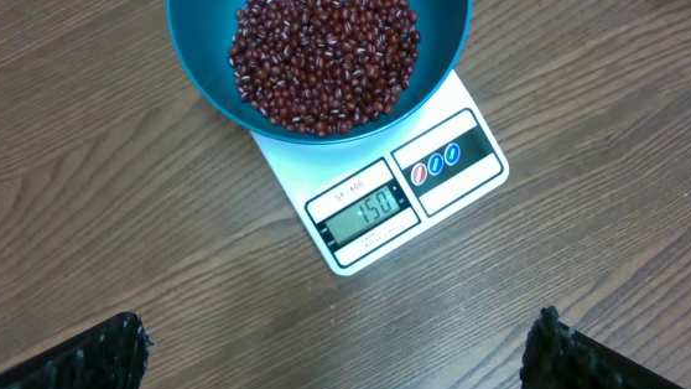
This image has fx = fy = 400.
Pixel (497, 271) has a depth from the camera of 30.7 cm.
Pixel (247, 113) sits 25.2 cm from the camera.
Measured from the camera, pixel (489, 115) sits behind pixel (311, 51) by 5.8 cm.
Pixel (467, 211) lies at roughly 31.0 cm from the camera.
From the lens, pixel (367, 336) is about 30.2 cm away.
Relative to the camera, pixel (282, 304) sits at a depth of 30.4 cm.
